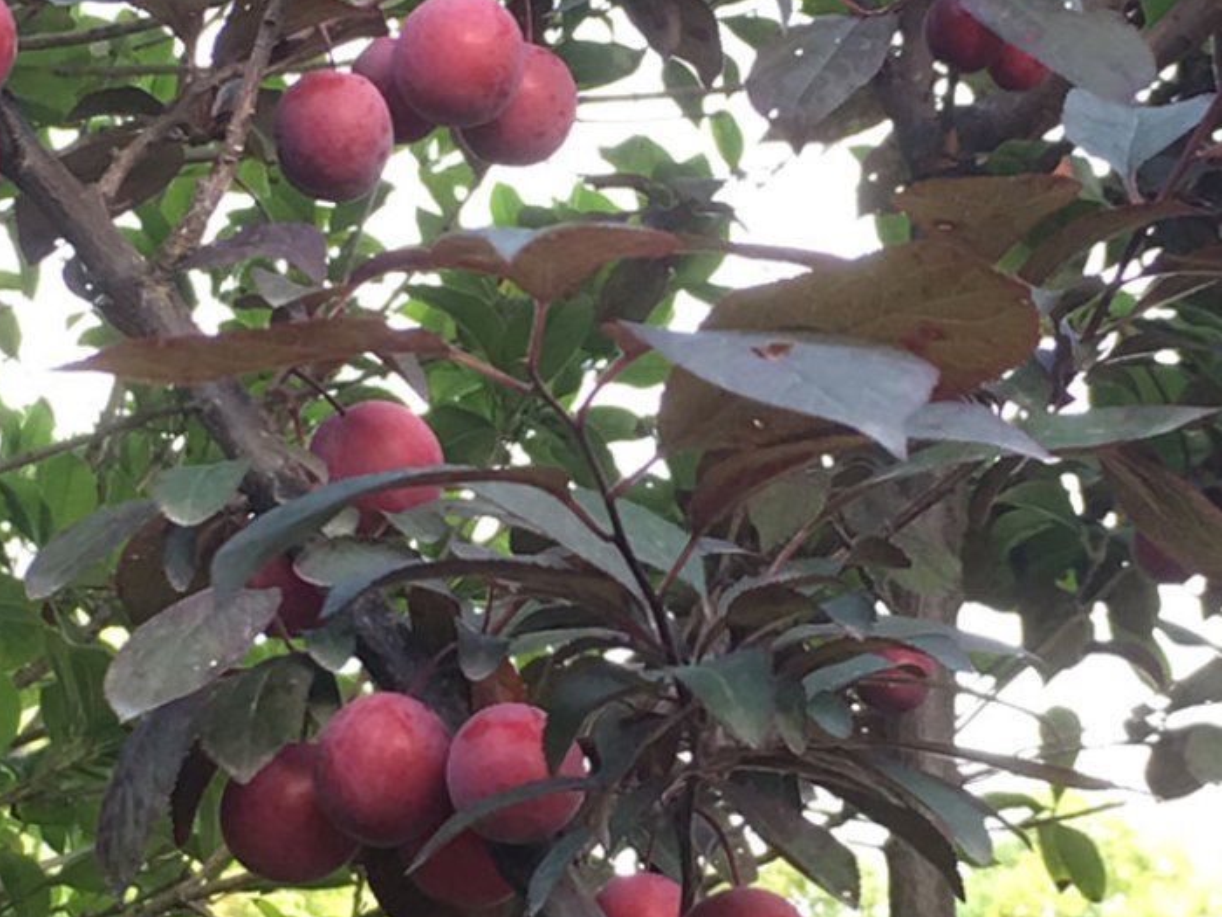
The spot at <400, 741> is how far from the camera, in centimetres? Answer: 57.3 centimetres.
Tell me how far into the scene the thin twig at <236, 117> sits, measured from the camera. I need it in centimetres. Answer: 61.7 centimetres.
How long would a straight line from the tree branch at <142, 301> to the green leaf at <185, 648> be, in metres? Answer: 0.086 metres.
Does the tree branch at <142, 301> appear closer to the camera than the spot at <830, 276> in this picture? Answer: No.
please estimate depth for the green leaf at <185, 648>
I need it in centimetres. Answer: 56.9 centimetres.
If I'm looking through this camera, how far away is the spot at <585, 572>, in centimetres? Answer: 55.0 centimetres.
